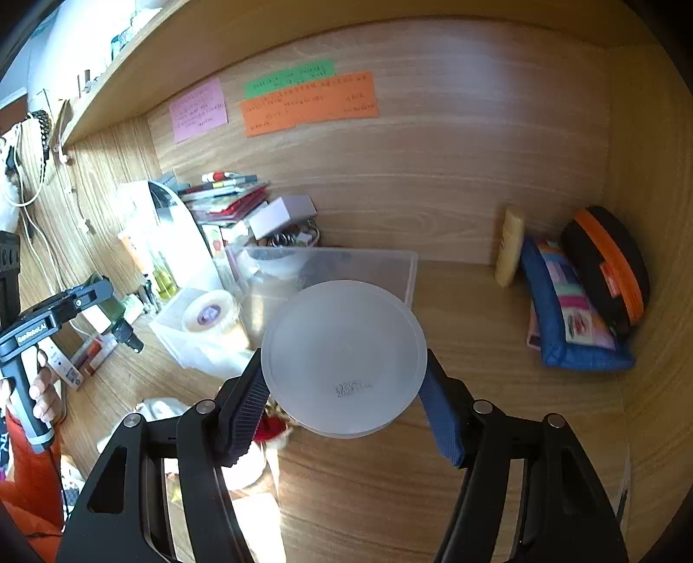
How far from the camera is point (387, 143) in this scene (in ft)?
1.00

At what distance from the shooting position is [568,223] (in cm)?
26.2

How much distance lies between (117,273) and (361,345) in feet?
1.76

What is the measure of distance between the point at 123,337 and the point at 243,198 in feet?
0.80

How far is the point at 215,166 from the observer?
1.330 feet

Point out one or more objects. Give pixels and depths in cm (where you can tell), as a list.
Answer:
- blue pouch (568, 315): 18.1 cm
- black-orange case (607, 264)

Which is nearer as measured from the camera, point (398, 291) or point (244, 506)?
point (244, 506)

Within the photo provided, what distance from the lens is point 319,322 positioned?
0.10 meters

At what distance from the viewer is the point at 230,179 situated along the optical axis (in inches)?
14.06

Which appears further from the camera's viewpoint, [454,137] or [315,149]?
[315,149]

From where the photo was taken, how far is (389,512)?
0.473 feet

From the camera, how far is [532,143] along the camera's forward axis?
0.23 m

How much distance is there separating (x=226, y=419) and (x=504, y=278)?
347 mm

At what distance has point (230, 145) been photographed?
37.2 cm

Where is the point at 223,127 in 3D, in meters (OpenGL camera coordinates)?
(-0.198, 0.266, -0.352)

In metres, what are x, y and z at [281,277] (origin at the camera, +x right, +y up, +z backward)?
(-0.086, 0.016, -0.366)

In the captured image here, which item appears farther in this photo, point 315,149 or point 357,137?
point 315,149

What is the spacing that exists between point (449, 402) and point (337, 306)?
5.5 centimetres
